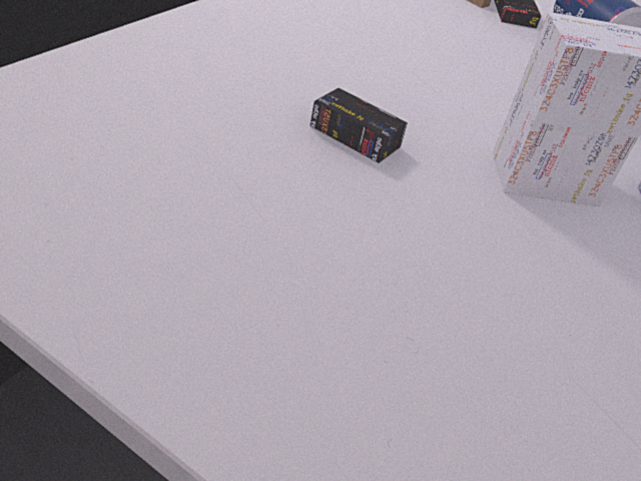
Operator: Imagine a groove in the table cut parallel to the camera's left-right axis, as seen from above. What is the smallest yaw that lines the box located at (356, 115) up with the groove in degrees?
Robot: 36
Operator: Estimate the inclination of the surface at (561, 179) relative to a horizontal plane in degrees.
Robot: 90
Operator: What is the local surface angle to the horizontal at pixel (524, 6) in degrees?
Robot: 1
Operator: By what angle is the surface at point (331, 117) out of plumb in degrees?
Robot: 0
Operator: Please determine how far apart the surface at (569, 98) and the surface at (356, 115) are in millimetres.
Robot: 183
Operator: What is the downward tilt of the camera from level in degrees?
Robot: 41
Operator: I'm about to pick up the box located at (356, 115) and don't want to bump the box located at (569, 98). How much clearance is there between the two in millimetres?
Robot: 93
